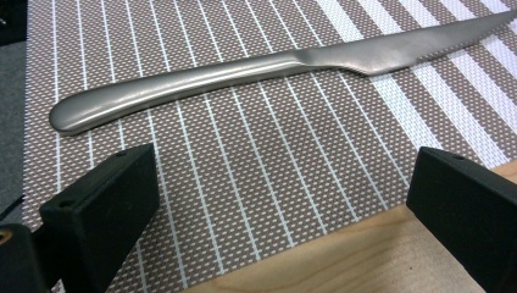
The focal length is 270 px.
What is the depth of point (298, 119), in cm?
11.5
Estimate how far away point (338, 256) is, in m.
0.09
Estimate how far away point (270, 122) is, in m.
0.11
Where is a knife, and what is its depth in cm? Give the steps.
Location: (377, 55)
Endpoints: (50, 117), (498, 29)
Span in pixels = sqrt((498 - 50)**2 + (117 - 29)**2) = 457 px
True span ~ 21.7 cm
Depth = focal length * true span / span in pixels = 270 * 21.7 / 457 = 12.8 cm
